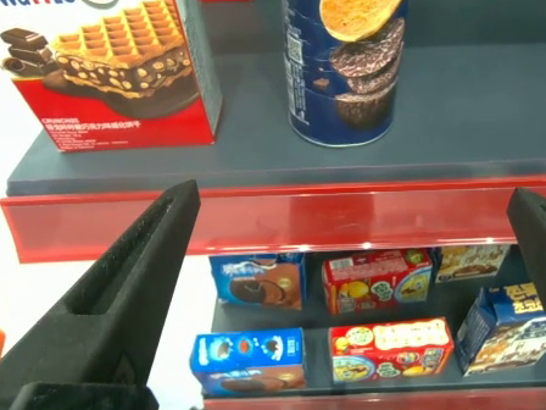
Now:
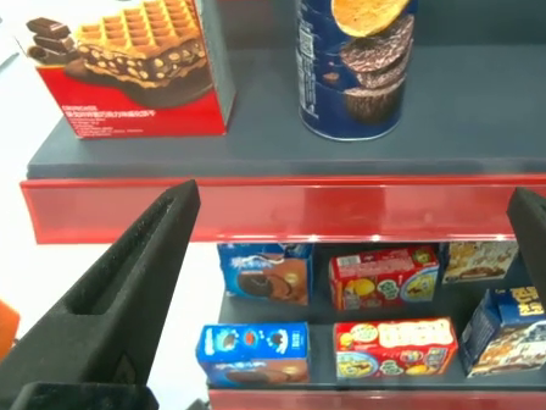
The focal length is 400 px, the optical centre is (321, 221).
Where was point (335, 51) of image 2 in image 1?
[325, 57]
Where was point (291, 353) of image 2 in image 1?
[287, 359]
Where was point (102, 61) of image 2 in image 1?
[83, 72]
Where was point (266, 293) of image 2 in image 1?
[259, 299]
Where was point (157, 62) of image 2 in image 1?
[141, 72]
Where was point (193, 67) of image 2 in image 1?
[178, 76]
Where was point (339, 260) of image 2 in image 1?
[332, 263]
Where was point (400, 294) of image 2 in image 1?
[394, 295]
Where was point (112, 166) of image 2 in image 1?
[97, 180]
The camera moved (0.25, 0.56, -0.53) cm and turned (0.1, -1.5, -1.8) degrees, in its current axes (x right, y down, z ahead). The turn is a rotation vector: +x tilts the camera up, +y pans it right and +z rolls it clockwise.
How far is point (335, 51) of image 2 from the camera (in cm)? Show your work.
In image 1: (325, 57)
Lens distortion: small
Corrected for the turn = (325, 57) rotated by (-0.1, 1.5, 1.8) degrees = (341, 58)
Parallax in y = 58 - 51 = 7 px, too small to triangulate
Depth: about 20.0 cm
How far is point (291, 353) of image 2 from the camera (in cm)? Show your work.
In image 1: (287, 359)
Lens distortion: small
Corrected for the turn = (287, 359) rotated by (-0.1, 1.5, 1.8) degrees = (293, 359)
Parallax in y = 359 - 353 = 6 px, too small to triangulate
Depth: about 47.0 cm
